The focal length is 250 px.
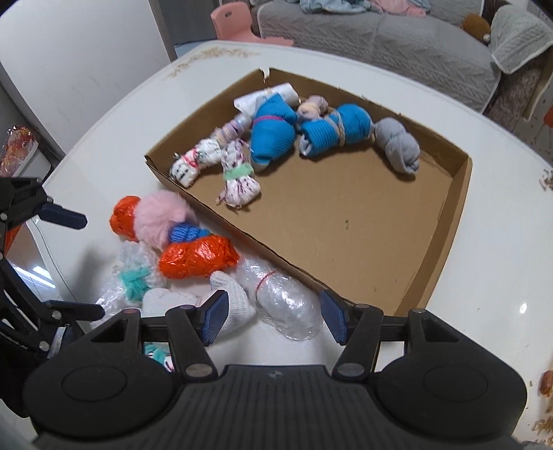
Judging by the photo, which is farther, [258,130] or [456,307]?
[258,130]

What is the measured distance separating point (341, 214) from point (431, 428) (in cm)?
19.7

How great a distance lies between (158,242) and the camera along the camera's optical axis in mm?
193

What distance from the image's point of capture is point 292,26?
67.3 centimetres

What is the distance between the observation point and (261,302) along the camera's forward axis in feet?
0.559

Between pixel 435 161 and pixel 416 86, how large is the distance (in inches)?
7.29

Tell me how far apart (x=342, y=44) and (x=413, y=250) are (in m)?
0.865

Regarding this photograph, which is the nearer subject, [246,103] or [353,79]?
[246,103]

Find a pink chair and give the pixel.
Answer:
(235, 17)

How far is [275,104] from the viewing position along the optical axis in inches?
9.02

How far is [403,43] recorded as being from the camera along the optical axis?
56.0cm

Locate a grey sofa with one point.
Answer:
(380,35)

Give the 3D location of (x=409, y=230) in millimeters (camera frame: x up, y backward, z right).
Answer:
(9, -204, 117)

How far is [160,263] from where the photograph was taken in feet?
0.602

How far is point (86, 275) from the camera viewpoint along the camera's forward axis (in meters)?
0.219

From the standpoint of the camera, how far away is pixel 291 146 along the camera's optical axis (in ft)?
0.842

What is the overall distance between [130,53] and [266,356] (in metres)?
1.192

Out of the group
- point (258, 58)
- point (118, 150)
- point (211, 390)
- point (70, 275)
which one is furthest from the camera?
point (258, 58)

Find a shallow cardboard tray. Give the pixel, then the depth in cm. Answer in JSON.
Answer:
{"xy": [459, 207], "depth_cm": 17.3}

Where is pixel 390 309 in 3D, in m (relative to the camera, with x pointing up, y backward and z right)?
(-0.056, -0.180, 0.089)
